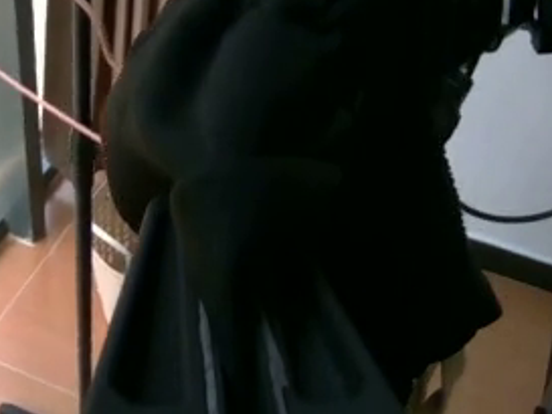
When the spot at pixel 502,166 and the spot at pixel 37,59 are compared by camera distance, the farther is the spot at pixel 502,166.
Seen from the camera, the spot at pixel 502,146 lies at a depth of 1.68 m.
From the viewpoint of this photo, the spot at pixel 476,138 is 1.68 m away.
The z-distance from the camera to the spot at pixel 1,114 is 1.43 m.
Between the spot at pixel 520,271 and the spot at pixel 476,138, the distance is 0.44 m.
